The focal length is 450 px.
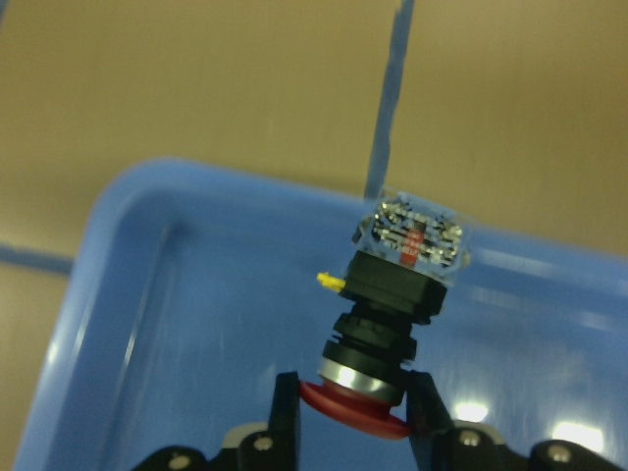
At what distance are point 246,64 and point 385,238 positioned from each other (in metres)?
0.201

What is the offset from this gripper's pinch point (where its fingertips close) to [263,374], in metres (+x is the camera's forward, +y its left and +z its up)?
(0.088, 0.041, -0.017)

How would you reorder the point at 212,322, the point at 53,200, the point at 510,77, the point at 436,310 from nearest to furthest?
the point at 436,310
the point at 212,322
the point at 53,200
the point at 510,77

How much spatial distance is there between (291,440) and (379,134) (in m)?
0.214

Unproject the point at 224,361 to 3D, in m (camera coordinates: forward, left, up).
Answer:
(0.249, 0.051, -0.068)

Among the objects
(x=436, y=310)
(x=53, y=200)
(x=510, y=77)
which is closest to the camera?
(x=436, y=310)

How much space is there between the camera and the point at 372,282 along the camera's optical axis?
0.489 ft

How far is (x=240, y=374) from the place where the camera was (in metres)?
0.248

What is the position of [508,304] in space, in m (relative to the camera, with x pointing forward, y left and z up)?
(0.260, -0.110, -0.039)

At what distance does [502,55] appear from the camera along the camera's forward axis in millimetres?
307

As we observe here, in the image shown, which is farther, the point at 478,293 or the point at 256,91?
the point at 256,91

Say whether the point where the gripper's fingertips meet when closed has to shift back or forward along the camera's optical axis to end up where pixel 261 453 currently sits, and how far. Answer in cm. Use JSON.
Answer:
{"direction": "back", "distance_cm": 5.2}

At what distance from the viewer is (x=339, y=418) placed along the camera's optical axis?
0.451ft

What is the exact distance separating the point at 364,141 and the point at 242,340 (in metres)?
0.143

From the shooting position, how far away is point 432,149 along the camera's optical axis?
289 millimetres

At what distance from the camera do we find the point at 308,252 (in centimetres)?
26.4

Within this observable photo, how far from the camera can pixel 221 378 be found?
9.74 inches

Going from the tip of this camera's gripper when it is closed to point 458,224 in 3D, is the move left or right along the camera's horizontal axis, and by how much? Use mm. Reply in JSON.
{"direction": "right", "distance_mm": 34}

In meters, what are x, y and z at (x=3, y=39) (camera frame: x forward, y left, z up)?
(0.306, 0.212, 0.134)

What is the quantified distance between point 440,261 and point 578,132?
8.24 inches

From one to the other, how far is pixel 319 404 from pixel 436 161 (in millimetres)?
193

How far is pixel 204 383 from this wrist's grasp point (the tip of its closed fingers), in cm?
11.6

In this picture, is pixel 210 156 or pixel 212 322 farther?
pixel 210 156

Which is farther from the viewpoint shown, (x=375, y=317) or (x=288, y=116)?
(x=288, y=116)

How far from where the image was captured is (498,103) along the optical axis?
0.975 feet

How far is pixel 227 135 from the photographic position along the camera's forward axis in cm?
28.8

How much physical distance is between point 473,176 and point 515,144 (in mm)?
36
